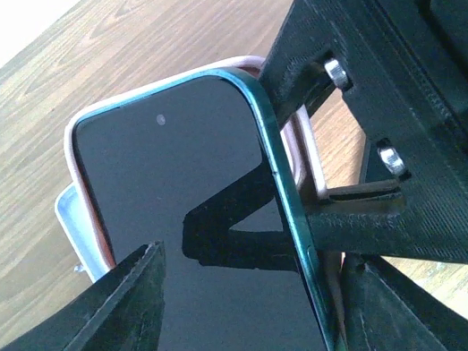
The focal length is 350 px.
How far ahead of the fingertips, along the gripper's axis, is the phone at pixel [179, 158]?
0.6 centimeters
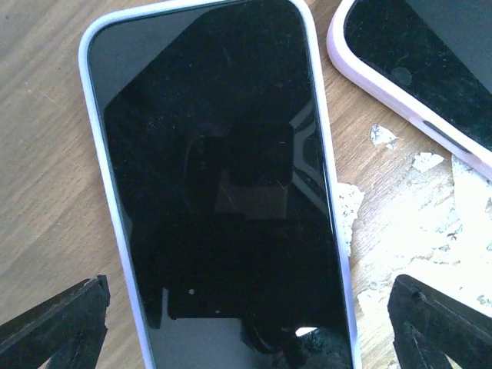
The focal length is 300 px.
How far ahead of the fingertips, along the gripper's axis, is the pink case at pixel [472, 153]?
2.0 centimeters
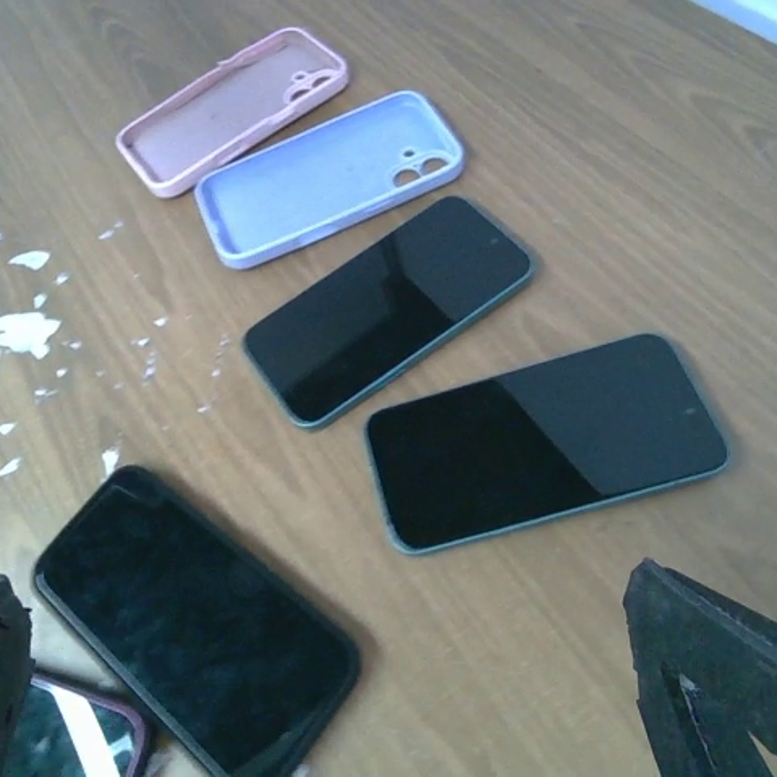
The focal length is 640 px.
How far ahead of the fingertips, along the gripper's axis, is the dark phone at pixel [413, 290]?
24.4 centimeters
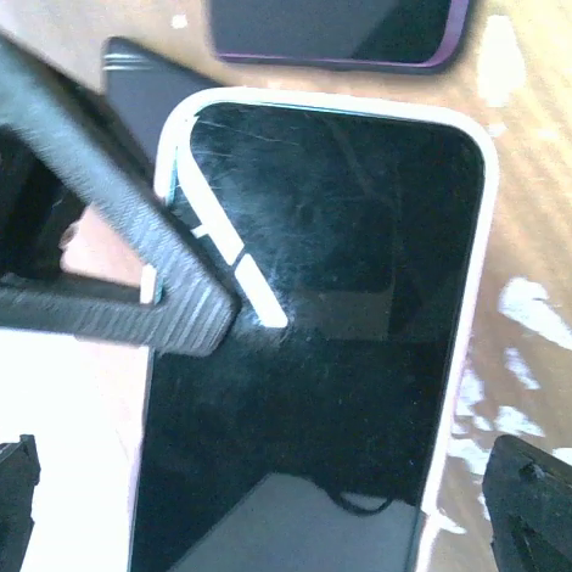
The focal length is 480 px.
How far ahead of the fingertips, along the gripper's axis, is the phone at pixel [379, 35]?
15.4 centimeters
